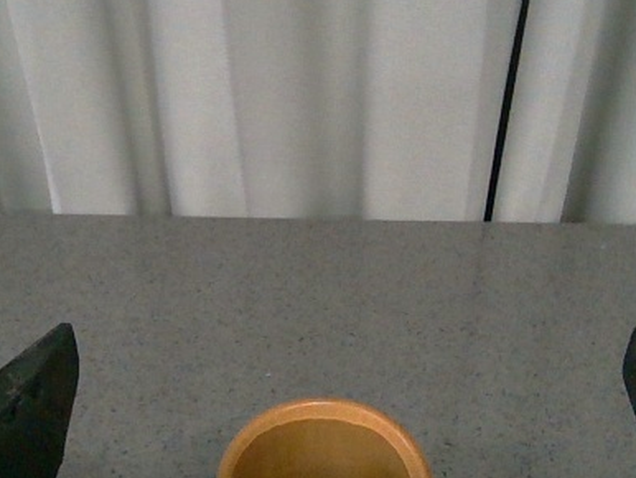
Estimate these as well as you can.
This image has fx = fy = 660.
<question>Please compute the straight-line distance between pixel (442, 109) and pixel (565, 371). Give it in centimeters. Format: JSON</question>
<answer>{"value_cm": 24.6}</answer>
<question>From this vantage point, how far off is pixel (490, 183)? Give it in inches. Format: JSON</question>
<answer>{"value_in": 26.5}</answer>
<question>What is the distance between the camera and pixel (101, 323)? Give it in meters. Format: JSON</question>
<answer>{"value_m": 0.528}</answer>
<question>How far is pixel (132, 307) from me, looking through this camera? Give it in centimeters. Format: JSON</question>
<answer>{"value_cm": 54.7}</answer>
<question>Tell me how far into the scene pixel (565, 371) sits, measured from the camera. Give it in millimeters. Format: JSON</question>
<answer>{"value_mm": 490}</answer>
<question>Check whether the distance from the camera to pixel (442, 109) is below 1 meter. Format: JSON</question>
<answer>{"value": true}</answer>
